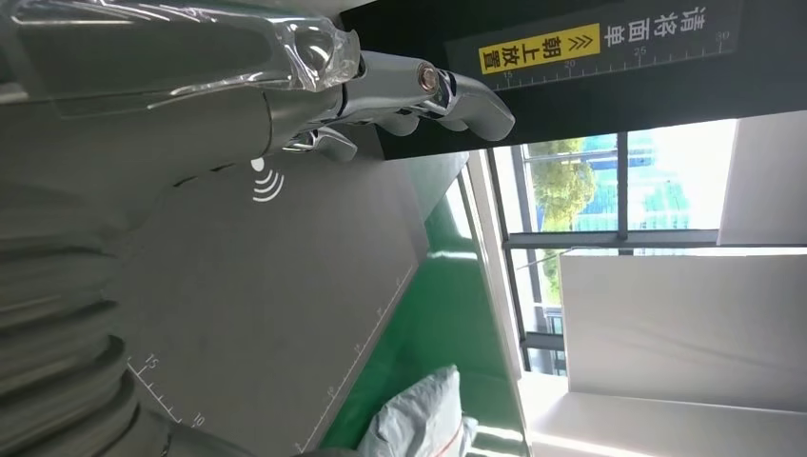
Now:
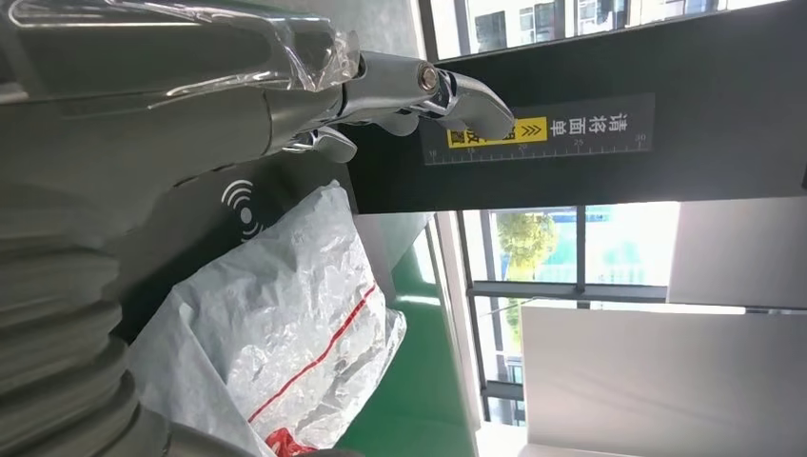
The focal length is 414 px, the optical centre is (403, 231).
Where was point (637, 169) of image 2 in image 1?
[712, 79]
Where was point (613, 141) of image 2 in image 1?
[685, 44]
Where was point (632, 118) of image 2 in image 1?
[710, 12]
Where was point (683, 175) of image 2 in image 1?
[775, 80]
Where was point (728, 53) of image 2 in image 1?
out of view
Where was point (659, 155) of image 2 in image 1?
[744, 57]
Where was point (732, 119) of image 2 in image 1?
out of view
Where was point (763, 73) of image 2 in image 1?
out of view
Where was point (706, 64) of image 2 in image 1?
out of view
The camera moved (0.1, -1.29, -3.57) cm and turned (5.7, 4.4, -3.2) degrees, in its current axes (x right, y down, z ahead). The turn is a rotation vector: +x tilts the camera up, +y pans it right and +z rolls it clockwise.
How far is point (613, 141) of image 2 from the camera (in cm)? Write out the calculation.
Same point in image 1: (685, 44)
Lens distortion: small
Corrected for the turn = (685, 44) rotated by (-5.7, -4.4, 3.2) degrees = (640, 113)
Shift in y = 113 − 141 = -28 px
Pixels from centre = 113 − 231 = -118 px
Depth = (focal length × move down − pixels from centre × move ahead) / shift = (414 × (-1.29) − (-118) × (-3.57)) / (-28) = (-534.06 − 421.26) / (-28) = -955.32 / (-28) = 34.1 cm
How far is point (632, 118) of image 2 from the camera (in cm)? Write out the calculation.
Same point in image 1: (710, 12)
Lens distortion: small
Corrected for the turn = (710, 12) rotated by (-5.7, -4.4, 3.2) degrees = (661, 86)
Shift in y = 86 − 118 = -32 px
Pixels from centre = 86 − 231 = -145 px
Depth = (focal length × move down − pixels from centre × move ahead) / shift = (414 × (-1.29) − (-145) × (-3.57)) / (-32) = (-534.06 − 517.65) / (-32) = -1051.71 / (-32) = 32.9 cm
